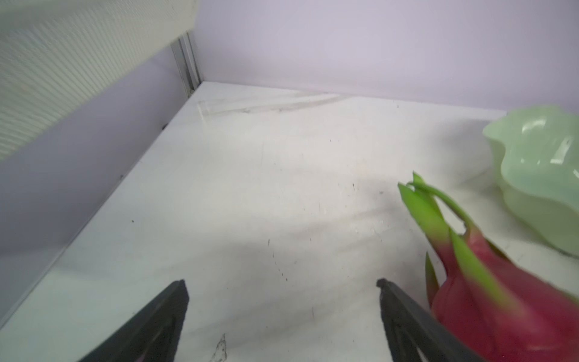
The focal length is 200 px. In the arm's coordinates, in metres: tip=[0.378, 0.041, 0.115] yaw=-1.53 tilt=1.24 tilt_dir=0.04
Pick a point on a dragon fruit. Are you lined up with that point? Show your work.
Dragon fruit: pixel (488, 301)
Where the gripper would land if lowered vertically: (283, 336)
Offset right in the picture ~ 0.117 m
Offset up in the picture ~ 0.003 m
Picture right, in the arm's axes = (cos(yaw), sin(yaw)) = (cos(-1.53), sin(-1.53)) = (0.041, -0.999)
Picture up, in the arm's axes = (-sin(yaw), cos(yaw)) = (0.999, 0.041)
Move = offset right * picture right + offset up * picture up = 0.117 * (0.041, -0.999) + 0.003 * (0.999, 0.041) = (0.008, -0.117) m
Goal = tip + move = (0.378, 0.041) + (0.008, -0.117) = (0.386, -0.076) m
Length of the move = sqrt(0.008**2 + (-0.117)**2) = 0.117 m
Lined up (within 0.02 m)? 0.117 >= 0.02, so no
